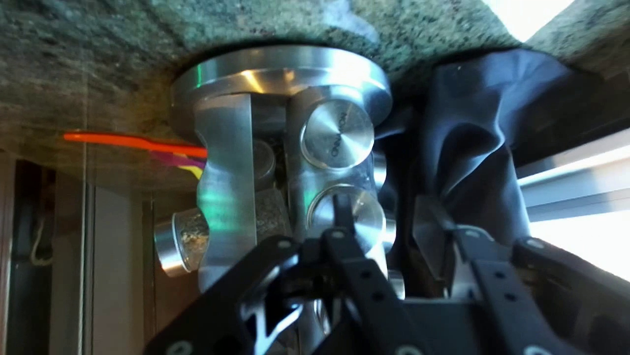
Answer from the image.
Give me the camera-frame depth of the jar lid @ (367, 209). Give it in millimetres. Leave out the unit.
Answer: 233
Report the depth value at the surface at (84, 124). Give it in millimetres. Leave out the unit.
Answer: 349
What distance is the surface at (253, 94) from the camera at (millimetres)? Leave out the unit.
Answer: 266
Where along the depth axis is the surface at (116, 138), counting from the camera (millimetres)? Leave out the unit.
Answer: 384
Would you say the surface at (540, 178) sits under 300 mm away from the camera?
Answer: No
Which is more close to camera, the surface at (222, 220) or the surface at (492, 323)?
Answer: surface at (492, 323)
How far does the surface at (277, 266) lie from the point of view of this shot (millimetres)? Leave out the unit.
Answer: 107
